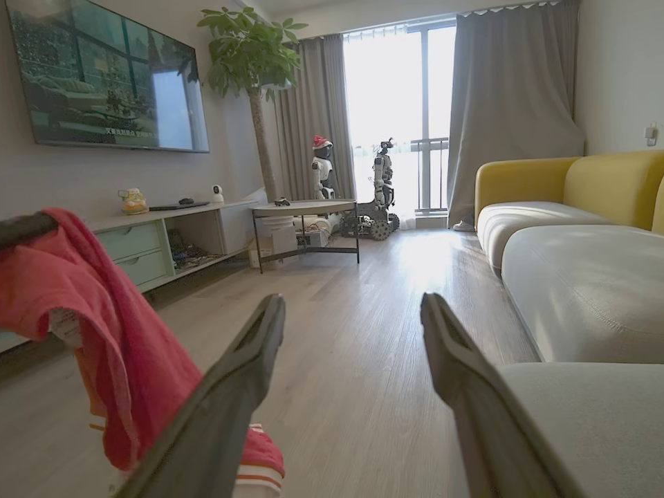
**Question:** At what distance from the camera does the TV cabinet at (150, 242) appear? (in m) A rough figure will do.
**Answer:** Maybe 1.8 m.

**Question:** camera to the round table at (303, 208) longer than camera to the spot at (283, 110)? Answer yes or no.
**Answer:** No.

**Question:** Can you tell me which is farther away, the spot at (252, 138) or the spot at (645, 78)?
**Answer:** The spot at (252, 138) is further away.

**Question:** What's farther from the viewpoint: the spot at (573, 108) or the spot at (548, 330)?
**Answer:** Farther: the spot at (573, 108)

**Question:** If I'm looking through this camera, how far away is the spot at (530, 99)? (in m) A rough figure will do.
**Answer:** The camera is 3.1 m from the spot at (530, 99).

